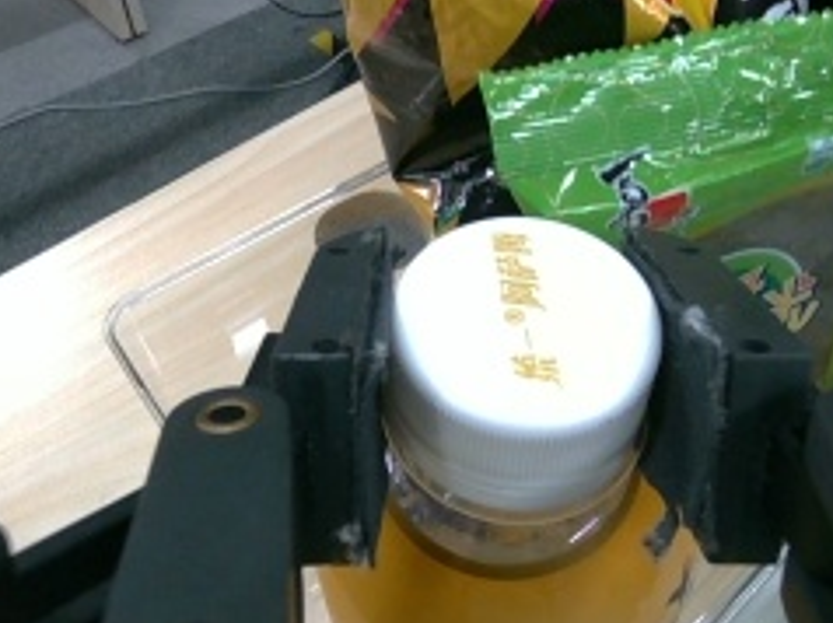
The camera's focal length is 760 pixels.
Operator: Is the chips bag at pixel (757, 138) closer to the right or left edge of the photo? Return JSON.
Robot: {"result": "right"}
Operator: To move the chips bag at pixel (757, 138) to the centre of the picture, should it be slid left or right? Return JSON.
Robot: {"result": "left"}
